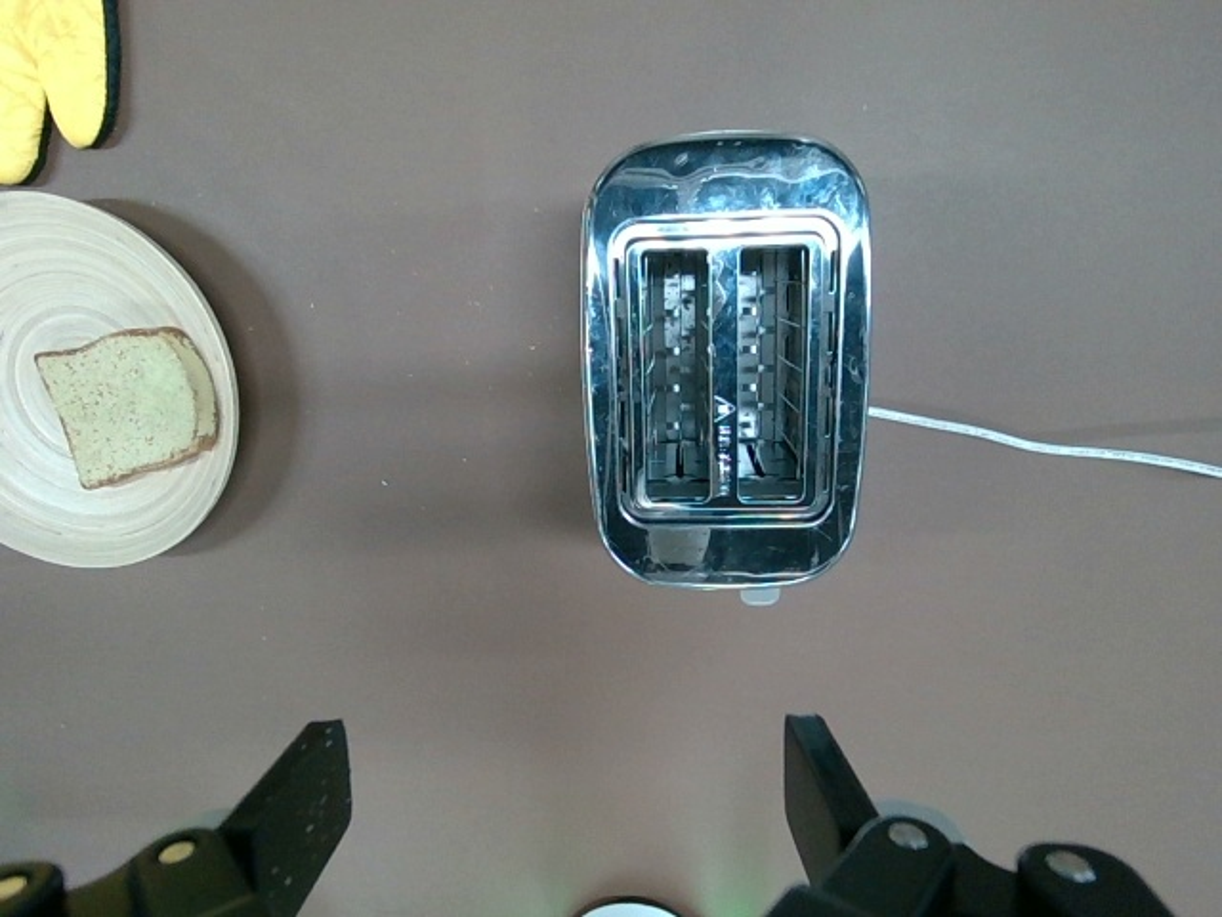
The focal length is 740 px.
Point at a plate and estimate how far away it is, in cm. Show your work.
Position in the image: (83, 276)
Opposite edges: (119, 220), (119, 564)
Size in pixels = 564 - 220 = 344 px
Physical size: about 28.4 cm
Depth = focal length * physical size / size in pixels = 740 * 28.4 / 344 = 61.1 cm
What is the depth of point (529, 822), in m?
0.695
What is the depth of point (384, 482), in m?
0.626
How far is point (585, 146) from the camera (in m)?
0.547
